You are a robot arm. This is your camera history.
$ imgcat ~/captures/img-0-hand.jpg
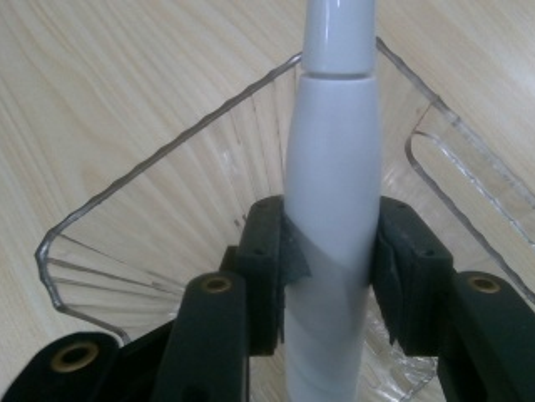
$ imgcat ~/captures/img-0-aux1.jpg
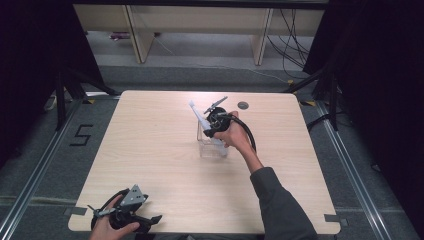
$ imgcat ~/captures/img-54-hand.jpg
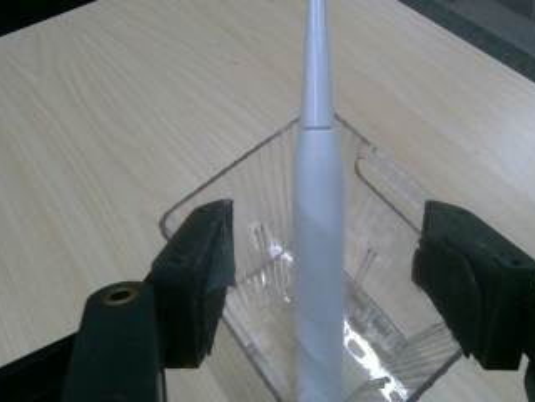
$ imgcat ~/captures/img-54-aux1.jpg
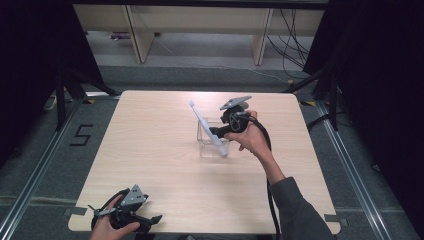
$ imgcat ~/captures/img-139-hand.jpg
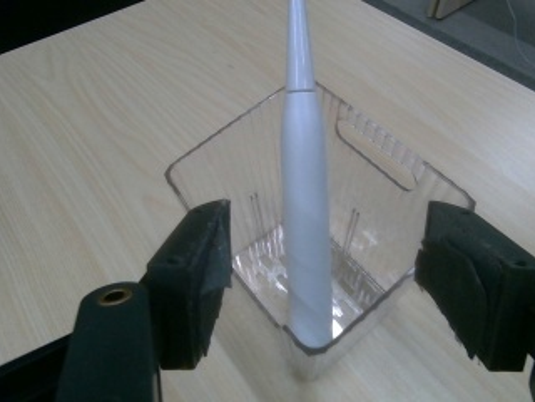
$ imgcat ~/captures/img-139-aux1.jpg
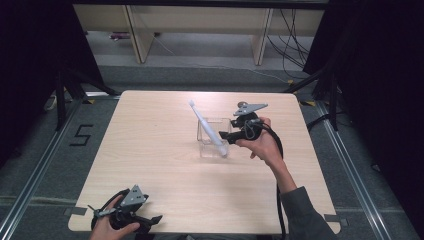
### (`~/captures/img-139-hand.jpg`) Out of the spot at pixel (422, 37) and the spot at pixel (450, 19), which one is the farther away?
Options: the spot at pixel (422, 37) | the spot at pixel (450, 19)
the spot at pixel (450, 19)

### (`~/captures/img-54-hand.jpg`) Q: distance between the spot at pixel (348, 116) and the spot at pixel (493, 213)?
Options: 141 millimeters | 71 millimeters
141 millimeters

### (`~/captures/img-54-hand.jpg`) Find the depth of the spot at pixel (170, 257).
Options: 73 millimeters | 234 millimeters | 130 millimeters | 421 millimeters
73 millimeters

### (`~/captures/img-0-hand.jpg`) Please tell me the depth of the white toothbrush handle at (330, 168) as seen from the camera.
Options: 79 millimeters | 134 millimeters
79 millimeters

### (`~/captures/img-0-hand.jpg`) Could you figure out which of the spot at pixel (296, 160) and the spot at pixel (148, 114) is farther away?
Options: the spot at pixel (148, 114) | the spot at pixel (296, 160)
the spot at pixel (148, 114)

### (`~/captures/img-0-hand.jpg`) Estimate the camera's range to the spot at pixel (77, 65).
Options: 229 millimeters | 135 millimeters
229 millimeters

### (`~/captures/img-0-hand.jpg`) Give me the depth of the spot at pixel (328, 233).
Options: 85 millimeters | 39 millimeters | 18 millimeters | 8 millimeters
85 millimeters

